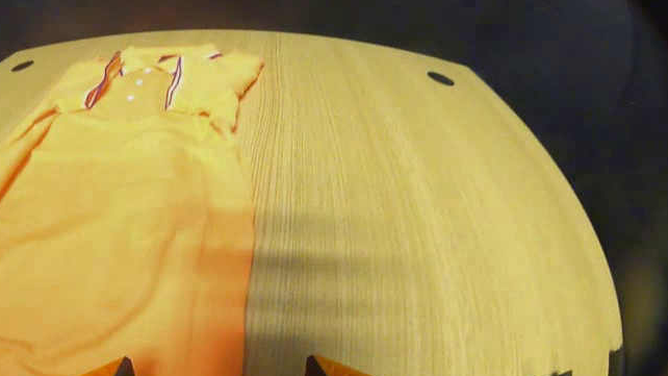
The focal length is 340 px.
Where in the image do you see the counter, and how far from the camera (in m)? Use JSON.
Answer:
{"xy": [428, 236], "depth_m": 0.268}

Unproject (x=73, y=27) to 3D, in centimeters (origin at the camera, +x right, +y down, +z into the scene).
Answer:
(-53.1, -45.4, 50.8)

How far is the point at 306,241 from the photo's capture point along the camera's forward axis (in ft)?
0.780

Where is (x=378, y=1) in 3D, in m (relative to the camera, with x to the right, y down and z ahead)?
(0.130, -0.419, 0.580)

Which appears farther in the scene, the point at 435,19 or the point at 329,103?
the point at 435,19

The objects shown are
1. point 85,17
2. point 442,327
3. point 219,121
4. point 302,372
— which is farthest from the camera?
point 85,17

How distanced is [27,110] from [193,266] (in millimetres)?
379

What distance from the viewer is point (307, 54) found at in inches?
21.36

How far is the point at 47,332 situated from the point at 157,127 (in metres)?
0.241

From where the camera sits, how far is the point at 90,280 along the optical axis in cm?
16.3

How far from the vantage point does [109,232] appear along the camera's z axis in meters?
0.194

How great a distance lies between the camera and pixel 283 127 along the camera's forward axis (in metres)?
0.344

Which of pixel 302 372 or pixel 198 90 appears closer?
pixel 302 372

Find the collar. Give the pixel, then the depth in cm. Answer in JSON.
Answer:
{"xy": [175, 82], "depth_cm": 37.6}

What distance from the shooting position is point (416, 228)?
272 mm

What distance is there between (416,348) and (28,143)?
1.342ft

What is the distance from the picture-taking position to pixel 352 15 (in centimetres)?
60.8

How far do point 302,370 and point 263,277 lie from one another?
73 mm

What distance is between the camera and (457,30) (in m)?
0.623
